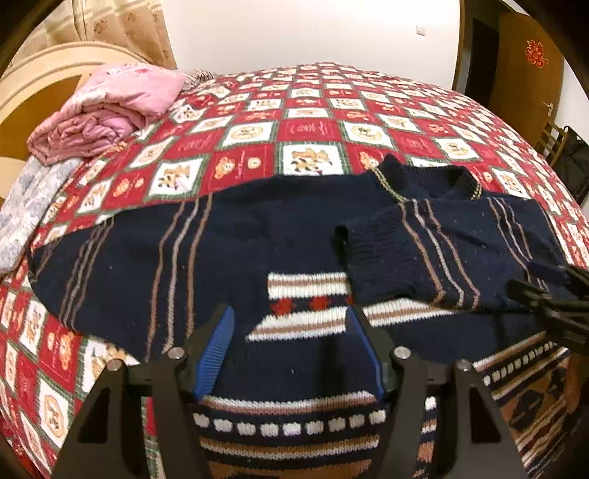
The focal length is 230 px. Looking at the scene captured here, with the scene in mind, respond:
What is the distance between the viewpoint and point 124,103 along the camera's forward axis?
0.378m

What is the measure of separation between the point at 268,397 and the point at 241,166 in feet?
0.857

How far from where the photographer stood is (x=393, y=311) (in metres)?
0.144

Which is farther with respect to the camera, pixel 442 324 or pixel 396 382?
pixel 442 324

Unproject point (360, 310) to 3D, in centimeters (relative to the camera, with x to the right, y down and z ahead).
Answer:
(3.7, 3.0, 10.8)

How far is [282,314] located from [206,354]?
0.241 feet

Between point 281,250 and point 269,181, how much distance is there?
0.279ft

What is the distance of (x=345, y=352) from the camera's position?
0.129 meters

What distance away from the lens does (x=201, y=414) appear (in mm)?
104

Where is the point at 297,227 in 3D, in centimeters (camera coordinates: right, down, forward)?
(0.8, -2.1, 19.2)

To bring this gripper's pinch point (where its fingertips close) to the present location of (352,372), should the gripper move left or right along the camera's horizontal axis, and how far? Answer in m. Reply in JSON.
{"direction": "right", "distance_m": 0.040}

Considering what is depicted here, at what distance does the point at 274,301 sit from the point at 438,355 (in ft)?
0.412

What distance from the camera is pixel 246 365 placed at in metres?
0.126

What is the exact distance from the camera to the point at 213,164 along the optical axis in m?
0.288

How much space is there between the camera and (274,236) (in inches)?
7.38

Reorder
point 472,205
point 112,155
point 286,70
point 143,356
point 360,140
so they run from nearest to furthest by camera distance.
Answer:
point 143,356, point 472,205, point 360,140, point 112,155, point 286,70

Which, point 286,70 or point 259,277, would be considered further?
point 286,70

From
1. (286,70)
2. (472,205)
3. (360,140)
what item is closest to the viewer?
(472,205)

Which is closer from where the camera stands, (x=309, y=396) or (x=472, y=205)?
(x=309, y=396)

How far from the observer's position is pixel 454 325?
0.132 m

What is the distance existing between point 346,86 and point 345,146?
0.451 metres

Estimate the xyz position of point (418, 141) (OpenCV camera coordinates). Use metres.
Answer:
(0.236, -0.199, 0.325)

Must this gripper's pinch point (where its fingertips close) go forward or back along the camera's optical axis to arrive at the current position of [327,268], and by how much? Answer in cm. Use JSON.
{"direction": "forward", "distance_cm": 3.5}

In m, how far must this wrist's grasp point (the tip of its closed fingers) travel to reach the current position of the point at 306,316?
0.021

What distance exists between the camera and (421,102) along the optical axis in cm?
49.7

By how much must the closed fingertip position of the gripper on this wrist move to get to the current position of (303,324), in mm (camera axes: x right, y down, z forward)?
(10, 12, 11)

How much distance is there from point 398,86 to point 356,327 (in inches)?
37.50
